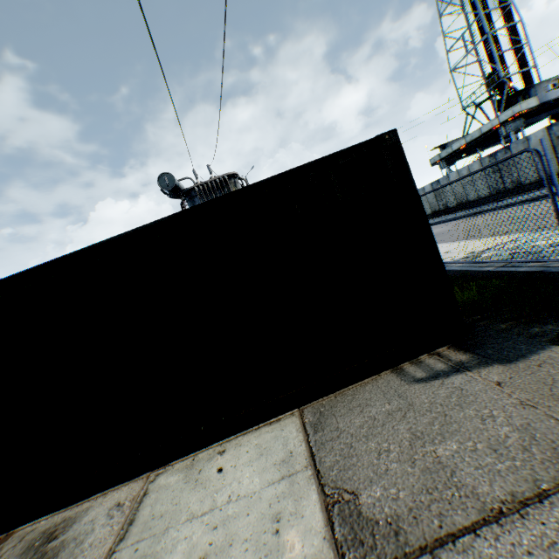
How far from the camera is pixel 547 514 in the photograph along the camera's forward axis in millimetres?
1646

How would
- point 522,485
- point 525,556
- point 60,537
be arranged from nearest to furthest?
point 525,556 < point 522,485 < point 60,537

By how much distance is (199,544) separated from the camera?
7.67 ft

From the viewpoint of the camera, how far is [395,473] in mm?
2277

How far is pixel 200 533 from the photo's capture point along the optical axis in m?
2.45

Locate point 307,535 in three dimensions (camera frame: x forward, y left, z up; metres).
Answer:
(2.06, -0.21, -1.89)

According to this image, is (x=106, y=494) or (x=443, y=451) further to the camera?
(x=106, y=494)

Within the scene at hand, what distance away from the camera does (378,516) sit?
6.56 feet

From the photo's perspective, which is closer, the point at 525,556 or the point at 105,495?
the point at 525,556

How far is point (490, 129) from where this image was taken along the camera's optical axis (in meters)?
28.4

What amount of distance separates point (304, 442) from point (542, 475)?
6.48 feet

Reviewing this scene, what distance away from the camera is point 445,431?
250 cm

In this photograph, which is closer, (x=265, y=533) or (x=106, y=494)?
(x=265, y=533)

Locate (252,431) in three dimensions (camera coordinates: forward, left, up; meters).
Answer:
(3.68, 0.35, -1.99)

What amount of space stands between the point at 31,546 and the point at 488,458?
4.77 meters

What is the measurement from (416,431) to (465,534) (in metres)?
0.94

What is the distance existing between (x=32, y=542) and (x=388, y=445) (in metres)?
4.14

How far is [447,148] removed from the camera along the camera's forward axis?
34.5 meters

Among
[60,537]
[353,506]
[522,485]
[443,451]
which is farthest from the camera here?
[60,537]

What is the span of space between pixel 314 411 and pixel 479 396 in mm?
1818

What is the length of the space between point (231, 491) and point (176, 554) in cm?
61

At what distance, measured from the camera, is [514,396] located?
8.46 ft

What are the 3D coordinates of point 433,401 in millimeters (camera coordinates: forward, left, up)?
(2920, -1611, -1273)
